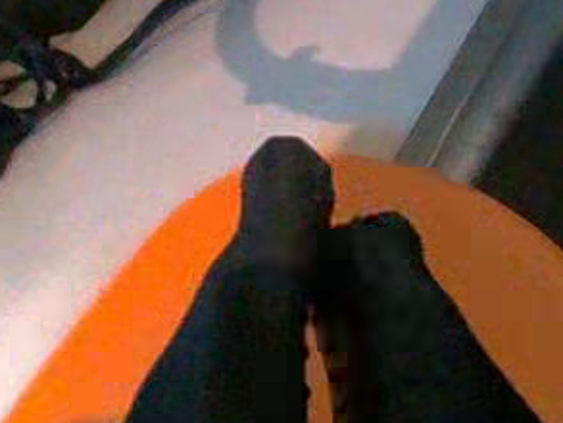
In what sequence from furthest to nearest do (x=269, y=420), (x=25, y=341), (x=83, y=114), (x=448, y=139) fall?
(x=83, y=114), (x=25, y=341), (x=448, y=139), (x=269, y=420)

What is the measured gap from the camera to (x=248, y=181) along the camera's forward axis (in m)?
0.10

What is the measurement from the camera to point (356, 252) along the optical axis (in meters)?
0.09

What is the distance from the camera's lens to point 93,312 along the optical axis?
11.84 inches

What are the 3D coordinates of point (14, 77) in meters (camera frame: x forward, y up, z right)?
(0.598, 0.106, -0.211)

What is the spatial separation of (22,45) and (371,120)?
31.8 cm

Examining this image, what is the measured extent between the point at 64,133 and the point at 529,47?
0.32 metres

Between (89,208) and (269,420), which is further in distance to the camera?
(89,208)

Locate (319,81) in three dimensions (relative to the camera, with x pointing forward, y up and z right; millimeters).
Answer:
(360, 61, 18)

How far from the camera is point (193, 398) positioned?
0.06 metres

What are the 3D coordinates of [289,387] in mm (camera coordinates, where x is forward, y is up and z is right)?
(67, -15, 1)

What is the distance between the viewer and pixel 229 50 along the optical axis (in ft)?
1.44

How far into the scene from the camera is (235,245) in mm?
86

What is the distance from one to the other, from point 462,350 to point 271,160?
4.3 cm

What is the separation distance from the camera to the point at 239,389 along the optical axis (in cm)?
6.4

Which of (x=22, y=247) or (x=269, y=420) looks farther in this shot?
(x=22, y=247)

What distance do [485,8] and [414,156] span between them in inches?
3.18

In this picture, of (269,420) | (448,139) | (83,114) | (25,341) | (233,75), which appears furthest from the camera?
(83,114)

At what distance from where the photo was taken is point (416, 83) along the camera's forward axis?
31.6 cm

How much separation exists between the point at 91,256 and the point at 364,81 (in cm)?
15.6

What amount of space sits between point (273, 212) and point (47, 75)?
48.2cm

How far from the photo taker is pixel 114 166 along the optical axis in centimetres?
42.8

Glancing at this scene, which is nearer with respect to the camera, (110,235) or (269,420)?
(269,420)
